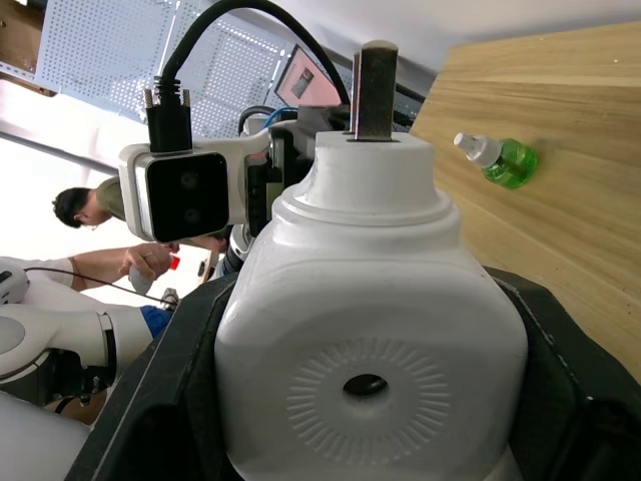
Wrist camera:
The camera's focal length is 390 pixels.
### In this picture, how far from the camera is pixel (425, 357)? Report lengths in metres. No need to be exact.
0.07 m

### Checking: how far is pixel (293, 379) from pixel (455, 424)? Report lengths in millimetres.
31 mm

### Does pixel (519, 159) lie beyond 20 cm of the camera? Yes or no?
yes

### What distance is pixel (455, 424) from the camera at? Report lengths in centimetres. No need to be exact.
7 cm

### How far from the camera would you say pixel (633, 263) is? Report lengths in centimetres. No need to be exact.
29 cm

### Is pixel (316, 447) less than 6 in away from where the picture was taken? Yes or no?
yes

